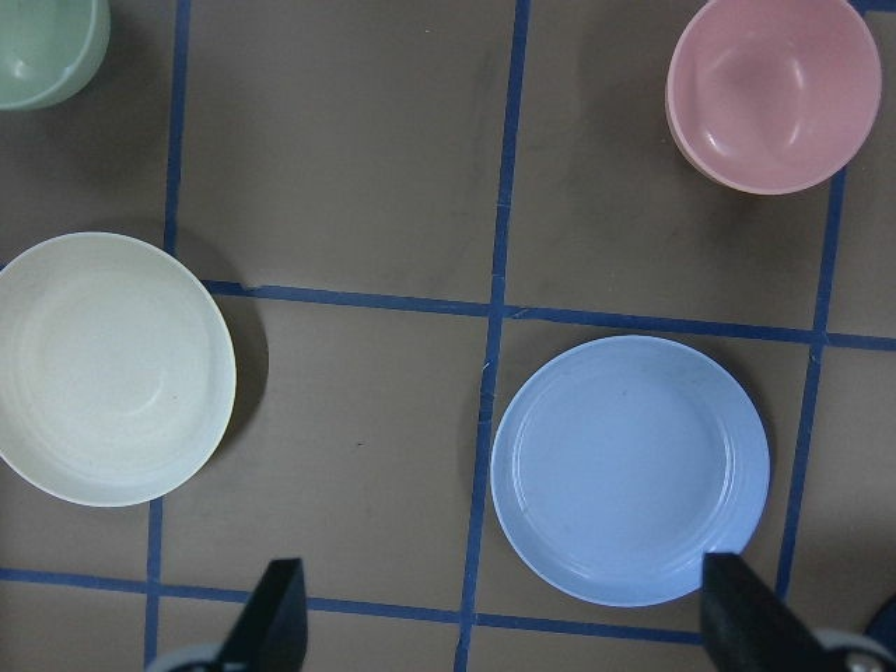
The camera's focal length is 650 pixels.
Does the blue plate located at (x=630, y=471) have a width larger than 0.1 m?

Yep.

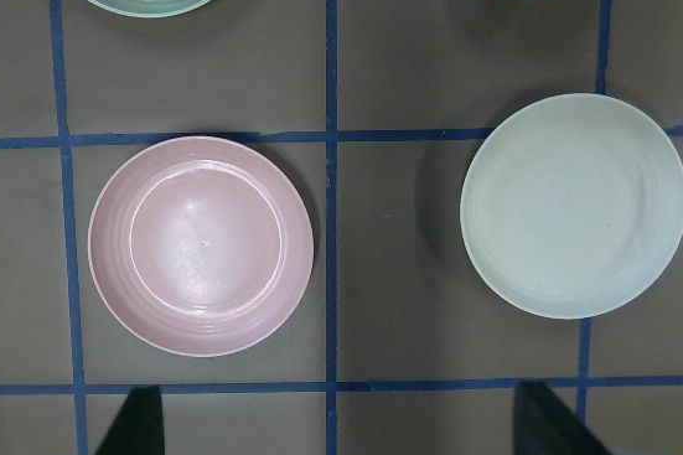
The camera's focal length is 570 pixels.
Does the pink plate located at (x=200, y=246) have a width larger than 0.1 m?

Yep.

